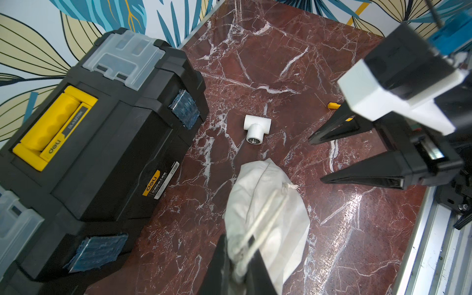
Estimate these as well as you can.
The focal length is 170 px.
Prompt: How big is the sideways gap from the hand to the toolbox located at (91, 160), and which way? Answer in a sentence.
Response: The arm's lateral step to align the jaws with the toolbox is 7.8 inches to the left.

Prompt: How far forward along the gripper's axis does the small white pipe fitting sit relative to the gripper's fingertips? Answer in a sentence.
Response: The along-axis distance from the fingertips to the small white pipe fitting works out to 11.8 inches.

Prompt: How far should the hand move laterally to line up with the small white pipe fitting? Answer in a sentence.
Response: Compared with the fingertips, the small white pipe fitting sits off to the side by 1.9 inches to the right.

Prompt: Along the gripper's forward direction, how far do the fingertips have left to the toolbox? Answer in a sentence.
Response: The axial distance from the jaws to the toolbox is 5.2 inches.

